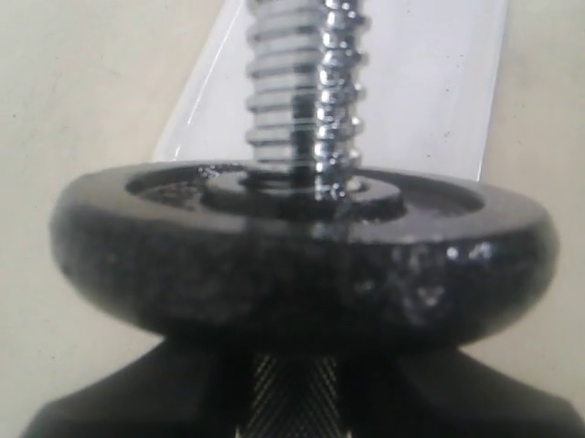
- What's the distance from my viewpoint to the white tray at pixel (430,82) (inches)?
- 11.6 in
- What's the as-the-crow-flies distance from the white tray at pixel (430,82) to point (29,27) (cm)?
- 38.2 cm
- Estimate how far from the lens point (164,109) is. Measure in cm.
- 33.9 cm
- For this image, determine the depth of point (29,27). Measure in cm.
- 43.8 cm
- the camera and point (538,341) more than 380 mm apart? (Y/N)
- N
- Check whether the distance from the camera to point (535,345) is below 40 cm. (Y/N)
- Y
